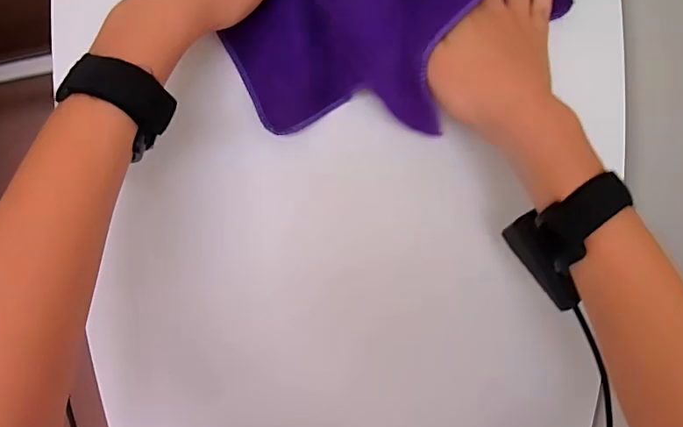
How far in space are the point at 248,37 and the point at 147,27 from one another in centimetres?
10.4

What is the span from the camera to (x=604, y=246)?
27.5cm

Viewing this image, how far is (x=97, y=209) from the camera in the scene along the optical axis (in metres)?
0.23

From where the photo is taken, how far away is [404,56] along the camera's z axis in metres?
0.35

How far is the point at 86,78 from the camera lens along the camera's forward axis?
24.3 cm

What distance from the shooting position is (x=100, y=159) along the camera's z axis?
9.02 inches

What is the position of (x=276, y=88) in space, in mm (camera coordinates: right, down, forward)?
(-44, -86, 364)

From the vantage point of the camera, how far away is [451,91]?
331 mm

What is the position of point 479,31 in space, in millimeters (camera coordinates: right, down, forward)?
(91, -121, 336)

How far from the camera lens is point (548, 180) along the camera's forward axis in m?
0.29

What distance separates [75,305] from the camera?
0.21m

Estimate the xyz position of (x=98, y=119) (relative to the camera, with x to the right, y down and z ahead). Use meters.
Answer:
(-0.114, -0.046, 0.233)

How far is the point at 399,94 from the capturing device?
354 millimetres
